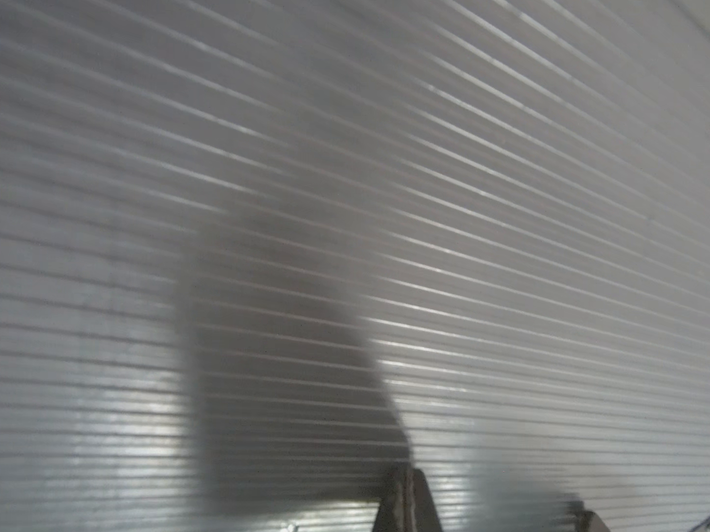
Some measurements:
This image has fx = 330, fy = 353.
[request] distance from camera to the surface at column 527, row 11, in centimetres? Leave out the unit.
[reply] 6.8
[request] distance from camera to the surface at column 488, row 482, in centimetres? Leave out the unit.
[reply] 9.6
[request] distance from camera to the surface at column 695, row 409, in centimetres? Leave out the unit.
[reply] 12.3
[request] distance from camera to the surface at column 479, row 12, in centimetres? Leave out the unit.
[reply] 6.6
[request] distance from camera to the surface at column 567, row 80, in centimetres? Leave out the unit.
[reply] 7.2
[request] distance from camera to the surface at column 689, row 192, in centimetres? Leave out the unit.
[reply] 9.3
